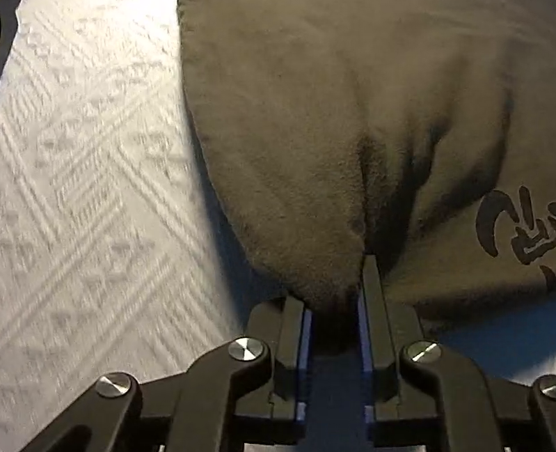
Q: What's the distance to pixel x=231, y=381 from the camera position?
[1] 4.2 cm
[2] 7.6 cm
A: [2] 7.6 cm
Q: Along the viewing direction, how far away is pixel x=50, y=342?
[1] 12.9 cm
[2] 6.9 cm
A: [1] 12.9 cm
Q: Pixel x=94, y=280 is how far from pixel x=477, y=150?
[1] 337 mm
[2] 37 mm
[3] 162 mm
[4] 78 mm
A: [3] 162 mm
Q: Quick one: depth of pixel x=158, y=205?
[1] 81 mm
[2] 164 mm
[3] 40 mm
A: [2] 164 mm
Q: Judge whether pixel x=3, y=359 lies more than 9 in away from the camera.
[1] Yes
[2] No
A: [2] No
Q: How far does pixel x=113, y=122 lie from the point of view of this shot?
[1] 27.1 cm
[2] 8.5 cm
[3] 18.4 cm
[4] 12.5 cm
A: [3] 18.4 cm
